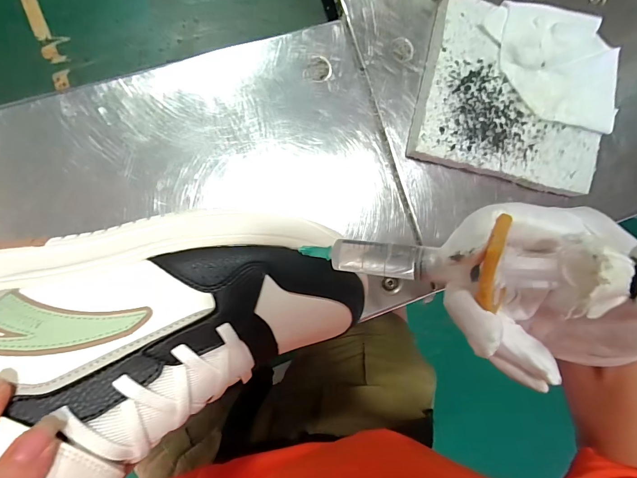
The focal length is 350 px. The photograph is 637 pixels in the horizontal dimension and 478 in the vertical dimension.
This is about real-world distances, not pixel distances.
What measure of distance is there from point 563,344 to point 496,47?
0.232 metres

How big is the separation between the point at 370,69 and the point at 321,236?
0.167 meters

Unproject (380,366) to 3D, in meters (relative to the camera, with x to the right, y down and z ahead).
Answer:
(0.079, 0.162, 0.442)

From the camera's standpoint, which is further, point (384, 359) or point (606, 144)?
point (384, 359)

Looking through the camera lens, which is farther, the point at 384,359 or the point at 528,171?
the point at 384,359

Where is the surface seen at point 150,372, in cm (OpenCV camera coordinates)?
(-7.9, 6.3, 16.6)

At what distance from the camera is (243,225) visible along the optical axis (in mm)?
197

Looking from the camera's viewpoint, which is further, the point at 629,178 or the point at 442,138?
the point at 629,178

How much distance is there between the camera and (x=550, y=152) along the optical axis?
0.295m

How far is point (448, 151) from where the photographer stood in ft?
0.920

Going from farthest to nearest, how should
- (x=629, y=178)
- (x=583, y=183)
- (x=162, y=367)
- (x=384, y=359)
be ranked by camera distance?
(x=384, y=359), (x=629, y=178), (x=583, y=183), (x=162, y=367)

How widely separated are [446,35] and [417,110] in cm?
6.1

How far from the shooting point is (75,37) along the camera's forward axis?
11.60 inches

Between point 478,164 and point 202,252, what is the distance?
22.4cm

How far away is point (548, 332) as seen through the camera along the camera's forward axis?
19.5 centimetres

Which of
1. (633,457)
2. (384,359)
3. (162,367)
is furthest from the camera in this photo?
(384,359)

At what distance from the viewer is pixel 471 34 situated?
0.939 ft

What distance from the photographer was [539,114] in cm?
29.1

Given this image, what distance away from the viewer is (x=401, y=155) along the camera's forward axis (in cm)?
29.3

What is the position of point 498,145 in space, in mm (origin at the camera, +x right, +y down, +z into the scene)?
(146, -75, 287)

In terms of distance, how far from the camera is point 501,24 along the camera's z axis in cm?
28.7

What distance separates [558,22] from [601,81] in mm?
60

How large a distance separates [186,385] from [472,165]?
10.04 inches
